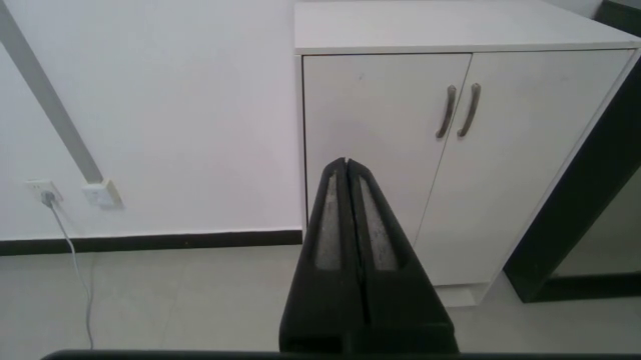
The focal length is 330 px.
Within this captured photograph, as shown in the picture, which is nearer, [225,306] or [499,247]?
[499,247]

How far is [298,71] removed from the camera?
462mm

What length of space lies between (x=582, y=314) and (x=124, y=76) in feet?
4.74

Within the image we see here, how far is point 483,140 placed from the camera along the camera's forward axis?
58.0 cm

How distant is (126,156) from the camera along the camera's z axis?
35.18 inches

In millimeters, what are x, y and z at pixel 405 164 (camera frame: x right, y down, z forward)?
(157, -38, 602)

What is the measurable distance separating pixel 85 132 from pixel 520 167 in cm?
101.7

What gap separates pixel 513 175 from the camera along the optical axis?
0.64 meters

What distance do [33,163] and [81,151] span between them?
0.16m

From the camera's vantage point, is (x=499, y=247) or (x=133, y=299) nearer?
(x=499, y=247)

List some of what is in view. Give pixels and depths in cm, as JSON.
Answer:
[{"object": "white cabinet", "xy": [451, 150], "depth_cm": 58.9}]

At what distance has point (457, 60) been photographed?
0.48 m

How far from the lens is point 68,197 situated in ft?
3.22

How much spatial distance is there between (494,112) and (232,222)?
2.736ft

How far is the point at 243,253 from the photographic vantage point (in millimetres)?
1139

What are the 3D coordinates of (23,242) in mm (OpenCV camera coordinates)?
(-995, 193, 1095)

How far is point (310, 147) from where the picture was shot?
55.4 cm

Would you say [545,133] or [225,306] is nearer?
[545,133]
